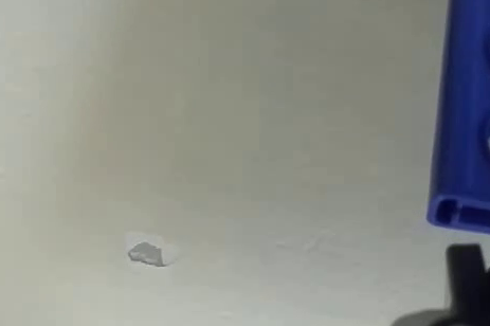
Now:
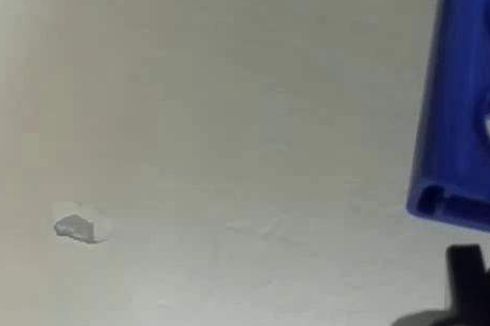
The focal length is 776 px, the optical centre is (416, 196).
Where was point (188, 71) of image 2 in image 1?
[233, 108]
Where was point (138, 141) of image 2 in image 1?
[193, 174]
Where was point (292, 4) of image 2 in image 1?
[320, 40]
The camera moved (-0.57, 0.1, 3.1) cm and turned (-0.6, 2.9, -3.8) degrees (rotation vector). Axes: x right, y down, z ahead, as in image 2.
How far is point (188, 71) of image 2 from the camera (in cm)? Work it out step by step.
In image 1: (233, 108)
Lens distortion: small
Without the rotation = (233, 108) rotated by (0.6, -2.9, 3.8) degrees = (197, 85)
Parallax in y = 85 - 71 = 14 px
Pixels from centre = 85 - 196 = -111 px
Depth = (focal length · move down - pixels from centre · move ahead) / parallax = (776 · 0.1 - (-111) · 3.1) / 14 = (77.6 - (-344.1)) / 14 = 421.7 / 14 = 30.1 cm
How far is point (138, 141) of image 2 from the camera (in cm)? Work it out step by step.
In image 1: (193, 174)
Lens distortion: small
Without the rotation = (193, 174) rotated by (0.6, -2.9, 3.8) degrees = (152, 149)
Parallax in x = 152 - 138 = 14 px
Pixels from centre = 152 - 416 = -264 px
Depth = (focal length · move right - pixels from centre · move ahead) / parallax = (776 · (-0.57) - (-264) · 3.1) / 14 = (-442.32 - (-818.4)) / 14 = 376.08 / 14 = 26.9 cm
